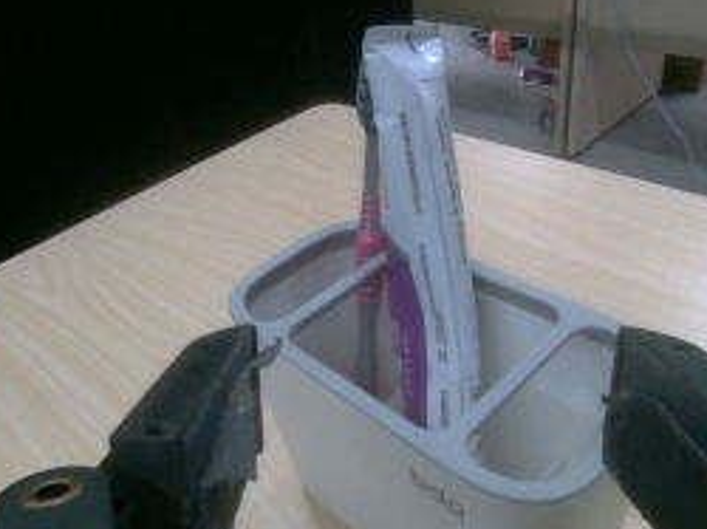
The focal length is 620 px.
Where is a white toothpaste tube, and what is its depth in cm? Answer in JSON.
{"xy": [431, 289], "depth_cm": 21.9}
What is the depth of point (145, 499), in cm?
6.9
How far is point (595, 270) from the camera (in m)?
0.398
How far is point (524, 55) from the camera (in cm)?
221.0
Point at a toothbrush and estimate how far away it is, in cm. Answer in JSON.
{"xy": [369, 247], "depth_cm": 24.7}
